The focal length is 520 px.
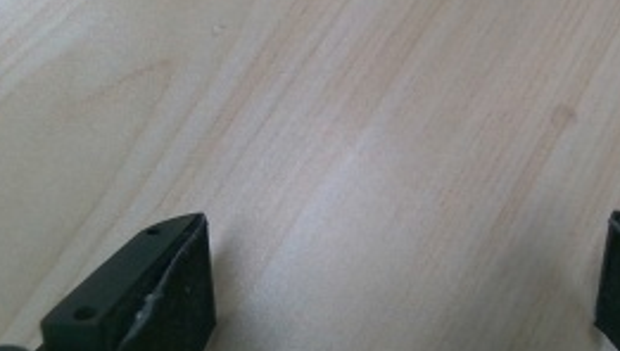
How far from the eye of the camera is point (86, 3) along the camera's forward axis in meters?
0.138

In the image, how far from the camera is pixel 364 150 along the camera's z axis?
11.7cm

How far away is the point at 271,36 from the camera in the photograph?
13.1 cm

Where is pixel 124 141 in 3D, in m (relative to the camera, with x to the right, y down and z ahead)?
(-0.042, -0.008, 0.122)

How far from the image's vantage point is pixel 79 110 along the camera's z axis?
0.415ft

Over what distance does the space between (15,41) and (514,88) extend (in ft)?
0.400

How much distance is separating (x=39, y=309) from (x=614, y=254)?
0.111 metres

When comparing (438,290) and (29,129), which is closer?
(438,290)

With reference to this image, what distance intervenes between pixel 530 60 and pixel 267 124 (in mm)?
66

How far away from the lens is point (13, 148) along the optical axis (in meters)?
0.124

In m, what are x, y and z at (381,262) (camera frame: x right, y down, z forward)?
(0.015, 0.018, 0.107)

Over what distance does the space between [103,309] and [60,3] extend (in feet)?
0.336

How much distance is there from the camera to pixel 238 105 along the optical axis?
0.124m

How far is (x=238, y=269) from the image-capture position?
4.29 inches

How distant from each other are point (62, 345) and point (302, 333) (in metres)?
0.051

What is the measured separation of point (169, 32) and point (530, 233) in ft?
0.323

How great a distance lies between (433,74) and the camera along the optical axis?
124 mm

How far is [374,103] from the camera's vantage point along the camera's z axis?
0.400 feet

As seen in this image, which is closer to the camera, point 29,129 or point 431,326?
point 431,326

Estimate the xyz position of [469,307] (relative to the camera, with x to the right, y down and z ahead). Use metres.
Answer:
(0.033, 0.027, 0.102)
